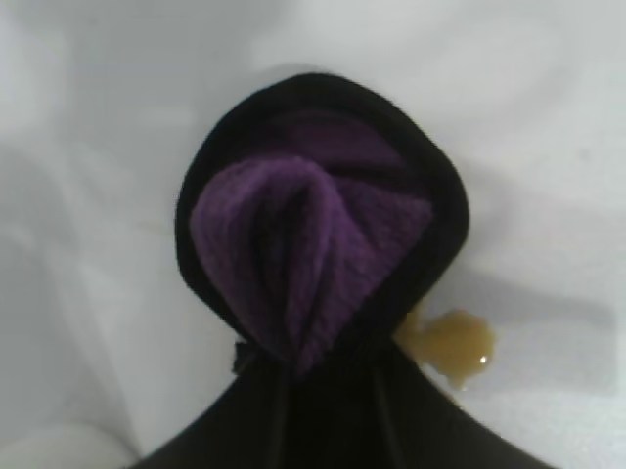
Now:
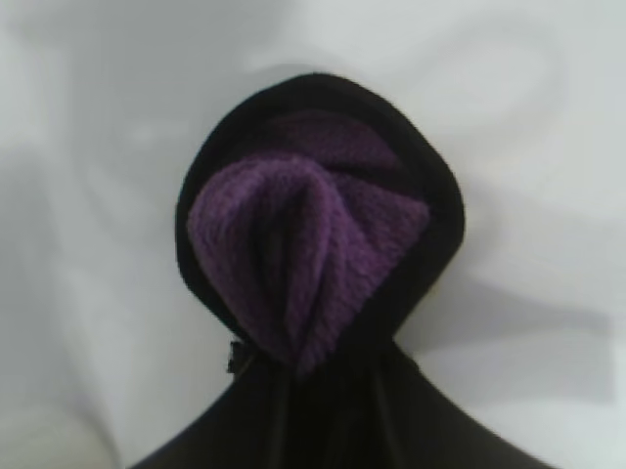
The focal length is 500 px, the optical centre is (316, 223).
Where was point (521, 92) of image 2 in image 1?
[468, 48]
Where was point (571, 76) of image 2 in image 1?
[515, 31]
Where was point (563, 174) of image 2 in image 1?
[509, 126]
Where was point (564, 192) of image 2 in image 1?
[510, 144]
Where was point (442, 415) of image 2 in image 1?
on the gripper
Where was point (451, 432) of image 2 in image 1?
on the gripper
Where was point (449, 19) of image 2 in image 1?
out of view
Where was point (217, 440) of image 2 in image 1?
on the gripper
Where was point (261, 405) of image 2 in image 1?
on the gripper
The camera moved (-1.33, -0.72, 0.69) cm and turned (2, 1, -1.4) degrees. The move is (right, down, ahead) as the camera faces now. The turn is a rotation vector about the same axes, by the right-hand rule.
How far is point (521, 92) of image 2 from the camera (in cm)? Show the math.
Same point in image 1: (468, 48)
Lens distortion: small
Without the rotation = (468, 48) rotated by (-2, -1, 1.4) degrees = (461, 72)
Disparity in x = 461 - 521 = -60 px
Pixels from centre = 461 - 316 = 145 px
Depth = (focal length * move right - pixels from centre * move ahead) / disparity = (500 * (-1.33) - 145 * 0.69) / (-60) = (-665 - 100.05) / (-60) = -765.05 / (-60) = 12.8 cm
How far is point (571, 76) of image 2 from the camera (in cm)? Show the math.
Same point in image 1: (515, 31)
Lens distortion: small
Without the rotation = (515, 31) rotated by (-2, -1, 1.4) degrees = (507, 57)
Disparity in x = 507 - 571 = -64 px
Pixels from centre = 507 - 316 = 191 px
Depth = (focal length * move right - pixels from centre * move ahead) / disparity = (500 * (-1.33) - 191 * 0.69) / (-64) = (-665 - 131.79) / (-64) = -796.79 / (-64) = 12.4 cm
